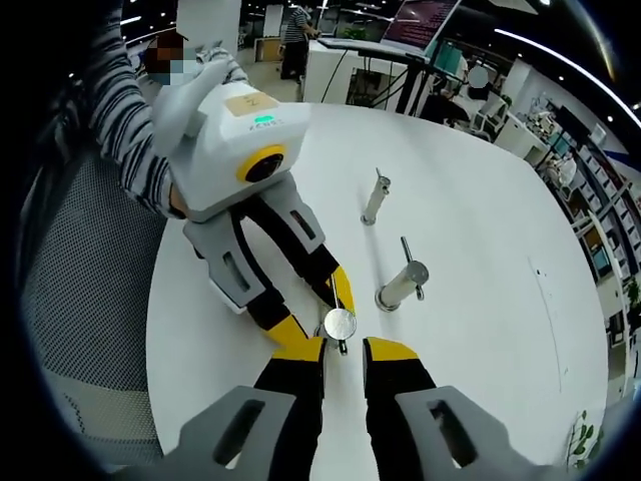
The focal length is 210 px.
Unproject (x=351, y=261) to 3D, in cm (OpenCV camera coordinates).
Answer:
(1.8, 1.6, 21.5)

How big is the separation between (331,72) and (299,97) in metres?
0.99

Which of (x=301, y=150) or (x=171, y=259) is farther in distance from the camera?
(x=301, y=150)

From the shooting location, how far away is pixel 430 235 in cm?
25.0

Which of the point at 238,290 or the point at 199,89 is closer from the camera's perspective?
the point at 199,89

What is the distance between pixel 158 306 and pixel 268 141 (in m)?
0.20

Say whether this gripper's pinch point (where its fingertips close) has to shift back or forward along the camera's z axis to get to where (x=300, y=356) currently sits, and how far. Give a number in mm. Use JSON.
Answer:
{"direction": "back", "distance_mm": 37}

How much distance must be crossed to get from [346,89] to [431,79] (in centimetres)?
83.1

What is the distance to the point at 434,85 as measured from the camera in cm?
151.2

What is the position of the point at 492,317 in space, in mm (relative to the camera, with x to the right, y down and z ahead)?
(197, 90, 199)

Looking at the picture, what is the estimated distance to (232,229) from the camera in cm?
12.1

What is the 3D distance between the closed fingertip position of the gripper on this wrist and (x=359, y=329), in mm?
58

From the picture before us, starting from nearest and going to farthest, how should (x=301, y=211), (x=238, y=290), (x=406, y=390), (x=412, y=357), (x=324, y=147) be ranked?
(x=406, y=390) → (x=412, y=357) → (x=238, y=290) → (x=301, y=211) → (x=324, y=147)

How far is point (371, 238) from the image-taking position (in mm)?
233

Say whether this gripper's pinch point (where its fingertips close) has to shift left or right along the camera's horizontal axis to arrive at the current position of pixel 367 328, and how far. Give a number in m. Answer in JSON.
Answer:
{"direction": "right", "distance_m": 0.026}

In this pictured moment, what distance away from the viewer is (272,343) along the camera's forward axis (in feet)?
0.53

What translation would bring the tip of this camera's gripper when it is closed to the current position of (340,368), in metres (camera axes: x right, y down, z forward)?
(0.001, 0.042, 0.033)

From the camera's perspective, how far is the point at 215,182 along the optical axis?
85mm

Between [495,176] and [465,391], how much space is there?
1.585 ft

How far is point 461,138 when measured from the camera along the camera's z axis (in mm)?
473

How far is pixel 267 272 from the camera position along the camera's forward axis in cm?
19.6

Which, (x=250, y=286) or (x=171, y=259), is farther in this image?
(x=171, y=259)

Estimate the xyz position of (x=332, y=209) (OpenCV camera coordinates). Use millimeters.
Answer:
(-2, -41, 248)

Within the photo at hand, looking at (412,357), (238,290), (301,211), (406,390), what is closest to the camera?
(406,390)

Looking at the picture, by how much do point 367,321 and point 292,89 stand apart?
3099 mm

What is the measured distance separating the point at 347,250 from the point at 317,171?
0.13 m

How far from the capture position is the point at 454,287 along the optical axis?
8.47 inches
